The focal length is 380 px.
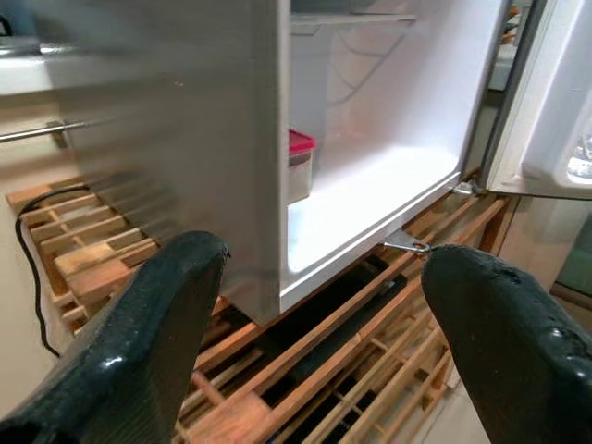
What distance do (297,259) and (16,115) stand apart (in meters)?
0.41

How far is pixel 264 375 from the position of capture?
269 mm

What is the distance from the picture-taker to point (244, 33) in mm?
195

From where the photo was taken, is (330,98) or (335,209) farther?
(330,98)

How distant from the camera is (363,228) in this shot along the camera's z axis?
389 mm

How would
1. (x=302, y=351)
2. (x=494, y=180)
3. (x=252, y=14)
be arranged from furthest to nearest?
(x=494, y=180) > (x=302, y=351) > (x=252, y=14)

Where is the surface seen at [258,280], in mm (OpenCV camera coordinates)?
(-27, 48, 280)

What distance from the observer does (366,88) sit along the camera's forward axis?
59.7 cm

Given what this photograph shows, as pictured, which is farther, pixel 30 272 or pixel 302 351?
pixel 30 272

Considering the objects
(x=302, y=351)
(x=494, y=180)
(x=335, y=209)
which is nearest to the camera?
(x=302, y=351)

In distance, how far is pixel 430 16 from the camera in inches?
18.82

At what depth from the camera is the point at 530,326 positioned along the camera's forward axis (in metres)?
0.06

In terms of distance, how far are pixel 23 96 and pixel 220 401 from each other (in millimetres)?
446

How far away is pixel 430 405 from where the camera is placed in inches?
32.46

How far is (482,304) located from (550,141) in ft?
1.80

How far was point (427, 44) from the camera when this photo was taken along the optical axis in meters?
0.50

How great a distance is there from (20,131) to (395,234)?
0.48m

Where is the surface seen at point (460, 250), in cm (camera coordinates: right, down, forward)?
(4.0, 0.8, 8.8)

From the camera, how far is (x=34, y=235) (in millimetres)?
414

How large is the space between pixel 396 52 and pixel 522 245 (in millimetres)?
402

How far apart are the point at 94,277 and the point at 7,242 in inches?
10.61

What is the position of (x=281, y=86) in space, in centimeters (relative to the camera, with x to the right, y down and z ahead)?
(-0.7, -7.1, 20.3)

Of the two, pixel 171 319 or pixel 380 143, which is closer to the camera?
pixel 171 319
